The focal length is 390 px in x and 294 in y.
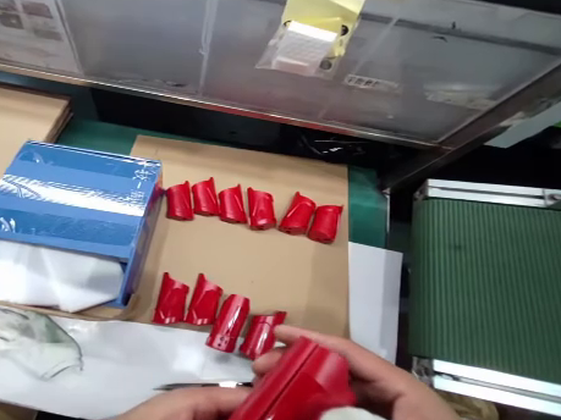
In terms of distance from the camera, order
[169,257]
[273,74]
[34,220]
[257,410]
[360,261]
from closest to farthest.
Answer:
[257,410] → [34,220] → [273,74] → [169,257] → [360,261]

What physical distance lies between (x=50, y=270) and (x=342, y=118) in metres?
0.604

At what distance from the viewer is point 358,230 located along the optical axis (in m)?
0.867

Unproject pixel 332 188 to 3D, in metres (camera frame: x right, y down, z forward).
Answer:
(0.104, -0.064, 0.874)

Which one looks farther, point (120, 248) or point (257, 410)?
point (120, 248)

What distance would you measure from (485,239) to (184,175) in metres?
0.528

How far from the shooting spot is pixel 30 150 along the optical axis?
0.556 m

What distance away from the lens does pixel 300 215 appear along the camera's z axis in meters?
0.787

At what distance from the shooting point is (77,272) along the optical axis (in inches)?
24.39

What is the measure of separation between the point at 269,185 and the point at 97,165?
364mm

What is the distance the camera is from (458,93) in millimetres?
627

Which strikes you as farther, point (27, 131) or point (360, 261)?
point (360, 261)

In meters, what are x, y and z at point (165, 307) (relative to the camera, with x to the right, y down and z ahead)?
(-0.199, 0.223, 0.661)

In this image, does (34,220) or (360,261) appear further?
(360,261)

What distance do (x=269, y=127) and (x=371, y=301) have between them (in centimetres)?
98.0

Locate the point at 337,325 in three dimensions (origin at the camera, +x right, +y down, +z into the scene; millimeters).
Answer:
(92, 269, 749)

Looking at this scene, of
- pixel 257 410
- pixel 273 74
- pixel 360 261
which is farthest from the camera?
pixel 360 261

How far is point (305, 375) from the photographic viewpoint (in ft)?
0.781

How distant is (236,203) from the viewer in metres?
0.781

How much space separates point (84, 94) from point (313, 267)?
1003 mm

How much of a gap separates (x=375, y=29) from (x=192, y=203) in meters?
0.480

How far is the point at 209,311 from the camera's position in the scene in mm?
681

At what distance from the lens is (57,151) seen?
57.1cm
